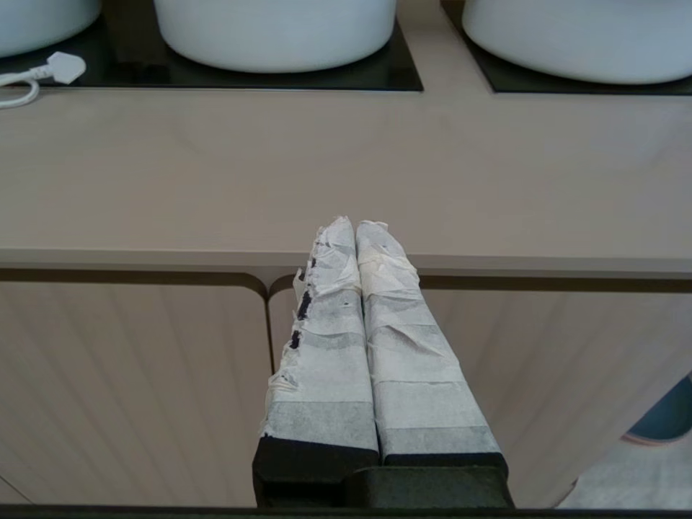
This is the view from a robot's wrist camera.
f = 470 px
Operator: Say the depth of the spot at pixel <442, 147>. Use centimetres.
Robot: about 45.8 centimetres
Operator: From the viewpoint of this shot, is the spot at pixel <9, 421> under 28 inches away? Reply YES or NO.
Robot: YES
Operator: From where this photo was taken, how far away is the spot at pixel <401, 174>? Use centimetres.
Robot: about 42.2 centimetres
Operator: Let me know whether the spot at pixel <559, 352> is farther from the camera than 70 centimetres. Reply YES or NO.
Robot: NO
